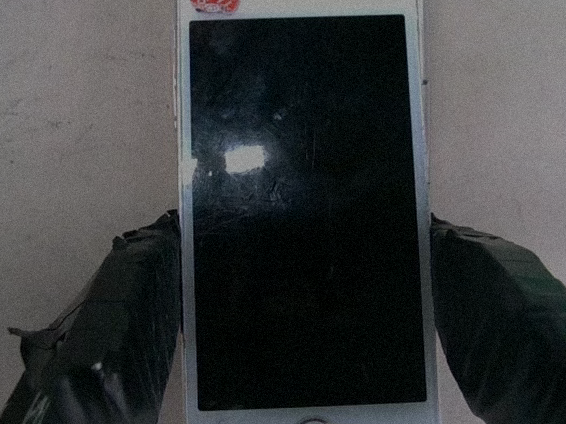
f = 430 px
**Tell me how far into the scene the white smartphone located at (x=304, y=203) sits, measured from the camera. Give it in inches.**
Roughly 4 inches.

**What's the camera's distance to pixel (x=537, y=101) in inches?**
Roughly 5 inches.

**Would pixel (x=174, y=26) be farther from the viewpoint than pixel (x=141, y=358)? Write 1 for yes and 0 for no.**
1

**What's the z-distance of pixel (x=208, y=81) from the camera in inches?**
Roughly 4 inches.

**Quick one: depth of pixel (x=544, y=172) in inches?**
Roughly 5 inches.

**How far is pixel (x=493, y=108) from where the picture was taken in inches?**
Roughly 5 inches.

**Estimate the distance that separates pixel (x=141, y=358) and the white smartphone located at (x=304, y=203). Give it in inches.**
Roughly 2 inches.

